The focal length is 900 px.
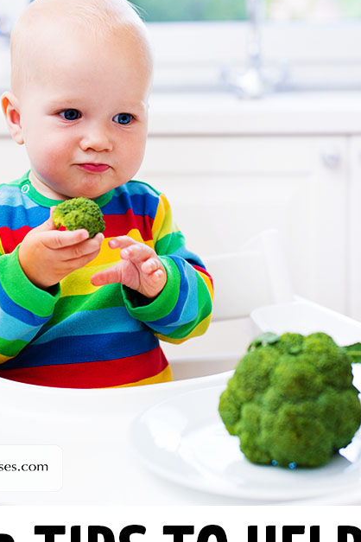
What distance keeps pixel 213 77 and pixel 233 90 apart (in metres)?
0.18

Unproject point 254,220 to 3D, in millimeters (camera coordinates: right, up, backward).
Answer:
(138, 93, -1699)

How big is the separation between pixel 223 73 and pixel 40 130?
4.06 ft

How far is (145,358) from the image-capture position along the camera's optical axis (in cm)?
101

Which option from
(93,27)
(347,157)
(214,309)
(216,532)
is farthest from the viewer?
(347,157)

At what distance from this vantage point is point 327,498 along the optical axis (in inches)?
20.6

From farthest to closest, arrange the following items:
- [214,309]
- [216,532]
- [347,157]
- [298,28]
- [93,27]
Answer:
1. [298,28]
2. [347,157]
3. [214,309]
4. [93,27]
5. [216,532]

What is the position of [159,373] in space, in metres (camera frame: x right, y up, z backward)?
(-0.02, -0.12, -1.03)

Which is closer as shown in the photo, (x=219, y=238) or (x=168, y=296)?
(x=168, y=296)

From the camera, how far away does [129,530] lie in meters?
0.52

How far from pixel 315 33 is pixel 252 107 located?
661 millimetres

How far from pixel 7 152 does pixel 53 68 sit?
0.84 m

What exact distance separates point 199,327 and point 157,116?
0.71 meters

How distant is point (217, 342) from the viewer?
5.75 feet

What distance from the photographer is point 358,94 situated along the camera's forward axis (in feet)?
6.74

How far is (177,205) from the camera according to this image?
1.70 metres

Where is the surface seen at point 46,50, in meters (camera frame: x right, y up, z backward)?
(-0.13, 0.21, -0.88)

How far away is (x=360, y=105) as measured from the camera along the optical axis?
5.47ft

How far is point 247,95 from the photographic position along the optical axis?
6.26ft

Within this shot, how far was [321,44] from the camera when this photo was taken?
2223mm

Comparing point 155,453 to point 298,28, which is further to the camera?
point 298,28

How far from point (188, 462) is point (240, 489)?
0.06 meters

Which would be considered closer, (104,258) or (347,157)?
(104,258)
